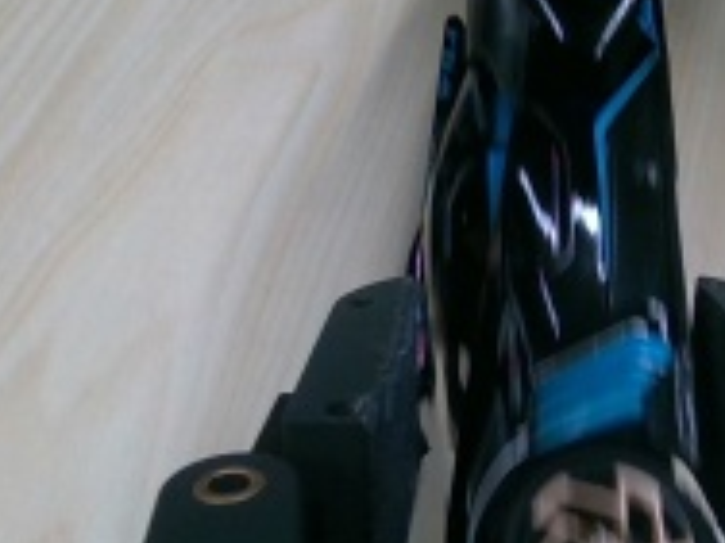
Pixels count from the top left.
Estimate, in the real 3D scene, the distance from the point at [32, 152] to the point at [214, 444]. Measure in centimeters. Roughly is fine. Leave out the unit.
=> 9
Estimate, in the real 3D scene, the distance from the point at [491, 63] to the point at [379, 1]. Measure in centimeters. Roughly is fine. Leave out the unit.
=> 12
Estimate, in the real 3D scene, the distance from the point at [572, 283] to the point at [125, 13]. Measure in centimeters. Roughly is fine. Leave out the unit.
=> 17
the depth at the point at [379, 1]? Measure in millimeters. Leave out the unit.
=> 212
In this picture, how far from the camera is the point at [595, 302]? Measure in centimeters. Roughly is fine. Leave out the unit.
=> 8
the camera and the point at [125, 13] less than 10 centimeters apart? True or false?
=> false
